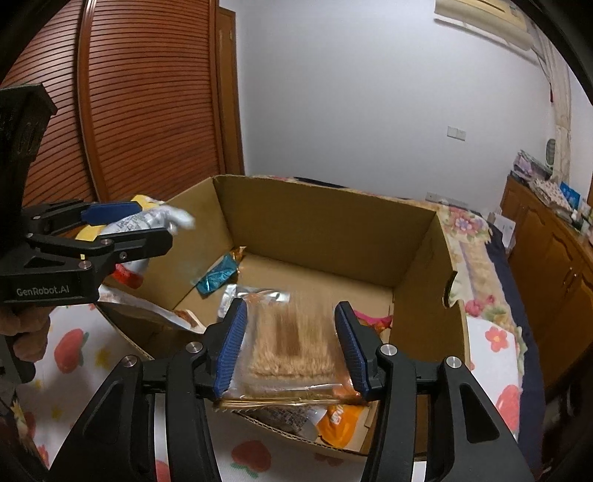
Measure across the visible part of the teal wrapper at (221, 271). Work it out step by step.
True span ~ 6.5 cm
Edge pixels: (200, 293), (234, 259)
Span in pixels = sqrt((234 - 200)**2 + (293 - 259)**2) = 48 px
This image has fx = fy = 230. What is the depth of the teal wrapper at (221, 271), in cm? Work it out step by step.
Depth = focal length * true span / span in pixels = 230 * 6.5 / 48 = 31.1 cm
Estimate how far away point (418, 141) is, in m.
1.481
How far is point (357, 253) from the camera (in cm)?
28.1
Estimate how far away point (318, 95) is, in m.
1.587
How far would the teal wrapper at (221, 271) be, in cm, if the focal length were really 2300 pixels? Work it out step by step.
Depth = focal length * true span / span in pixels = 2300 * 6.5 / 48 = 311.5 cm
